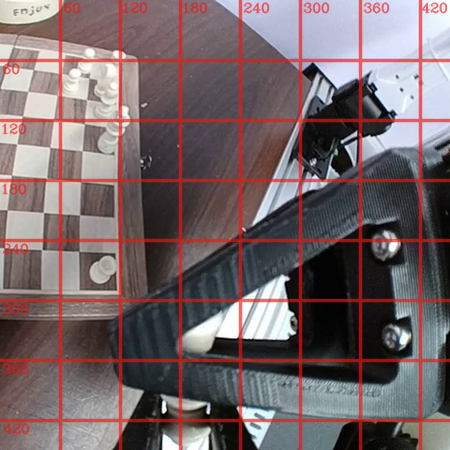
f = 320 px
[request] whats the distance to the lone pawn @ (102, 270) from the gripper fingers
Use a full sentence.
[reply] Distance from the claw tips to the lone pawn @ (102, 270) is estimated at 0.157 metres.
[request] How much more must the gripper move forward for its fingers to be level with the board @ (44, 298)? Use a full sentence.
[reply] Ignoring sideways offset, the board @ (44, 298) is ahead of the fingertips along the gripper's pointing direction by 0.114 metres.
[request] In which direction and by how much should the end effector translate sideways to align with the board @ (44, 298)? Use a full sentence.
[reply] The side offset from the fingertips to the board @ (44, 298) works out to 0.105 metres left.
